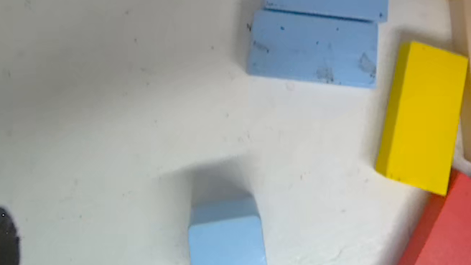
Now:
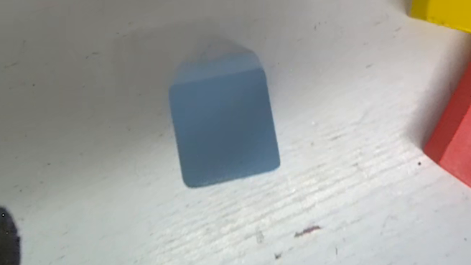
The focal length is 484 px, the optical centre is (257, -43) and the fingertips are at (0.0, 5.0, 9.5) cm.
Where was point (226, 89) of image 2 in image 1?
[230, 226]
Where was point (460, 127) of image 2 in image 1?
out of view
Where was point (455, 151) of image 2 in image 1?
out of view
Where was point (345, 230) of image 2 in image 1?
out of view
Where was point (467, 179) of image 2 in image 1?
out of view
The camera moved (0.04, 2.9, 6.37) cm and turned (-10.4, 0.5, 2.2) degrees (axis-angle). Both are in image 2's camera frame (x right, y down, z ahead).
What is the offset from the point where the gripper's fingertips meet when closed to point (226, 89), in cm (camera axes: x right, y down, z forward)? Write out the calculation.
Match in image 1: (230, 226)
Lens distortion: small, but non-square pixels can throw off triangulation
Depth ≈ 14.6 cm
Right of the camera ≈ -0.9 cm
Down from the camera ≈ 3.7 cm
From the fingertips = (right, down, depth) − fingertips = (-0.9, 3.7, 14.6) − (0.0, 5.0, 9.5) = (-0.9, -1.3, 5.1) cm
Between the fingers? no
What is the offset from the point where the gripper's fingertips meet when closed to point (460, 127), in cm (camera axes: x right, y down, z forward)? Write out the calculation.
Match in image 1: out of view, so can't triangulate
Depth ≈ 16.9 cm
Right of the camera ≈ 7.1 cm
Down from the camera ≈ 5.6 cm
From the fingertips = (right, down, depth) − fingertips = (7.1, 5.6, 16.9) − (0.0, 5.0, 9.5) = (7.1, 0.6, 7.4) cm
Between the fingers? no
